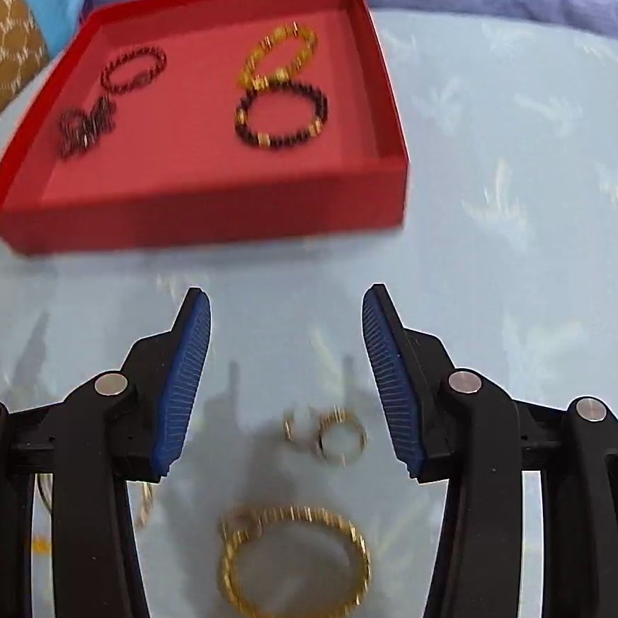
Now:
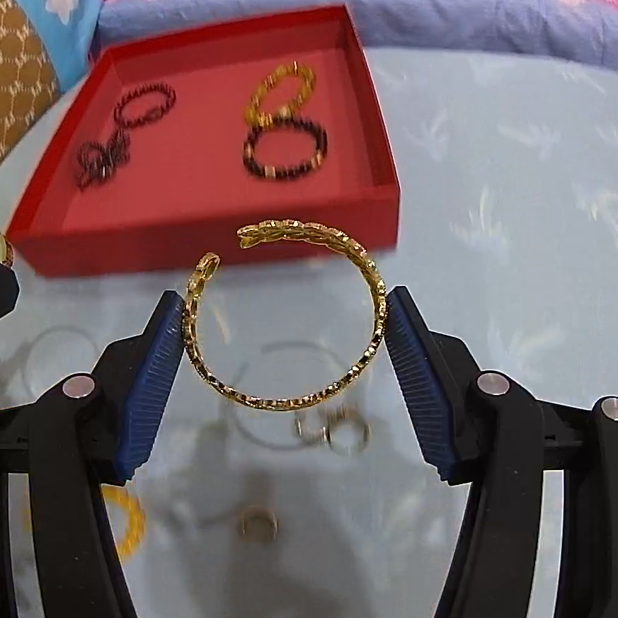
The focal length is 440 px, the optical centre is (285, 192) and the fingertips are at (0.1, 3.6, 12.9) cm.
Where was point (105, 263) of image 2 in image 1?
[84, 238]
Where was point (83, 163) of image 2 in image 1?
[64, 131]
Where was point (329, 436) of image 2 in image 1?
[324, 437]
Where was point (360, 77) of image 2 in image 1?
[366, 39]
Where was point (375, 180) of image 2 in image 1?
[381, 150]
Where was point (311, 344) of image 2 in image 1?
[307, 332]
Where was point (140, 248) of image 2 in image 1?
[122, 222]
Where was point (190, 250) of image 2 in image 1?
[175, 224]
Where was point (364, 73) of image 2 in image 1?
[370, 36]
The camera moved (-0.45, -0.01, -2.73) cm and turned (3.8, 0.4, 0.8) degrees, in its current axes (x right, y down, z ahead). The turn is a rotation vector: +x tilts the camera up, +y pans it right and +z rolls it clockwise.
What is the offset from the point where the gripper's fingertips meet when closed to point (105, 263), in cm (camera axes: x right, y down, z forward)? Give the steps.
Same point in image 1: (84, 238)
Lens distortion: too large to triangulate
Estimated depth ≈ 25.3 cm
Right of the camera ≈ -11.1 cm
Down from the camera ≈ 4.4 cm
Offset = (right, down, depth) - fingertips = (-11.1, 4.4, 25.3) - (0.1, 3.6, 12.9) = (-11.2, 0.8, 12.4) cm
If I closed now, would that point be between the fingertips? no
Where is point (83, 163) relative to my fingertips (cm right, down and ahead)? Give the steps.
Same point in image 1: (64, 131)
Lens distortion: too large to triangulate
Estimated depth ≈ 32.0 cm
Right of the camera ≈ -15.9 cm
Down from the camera ≈ -2.3 cm
Offset = (right, down, depth) - fingertips = (-15.9, -2.3, 32.0) - (0.1, 3.6, 12.9) = (-16.0, -5.9, 19.1) cm
If I closed now, would that point be between the fingertips? no
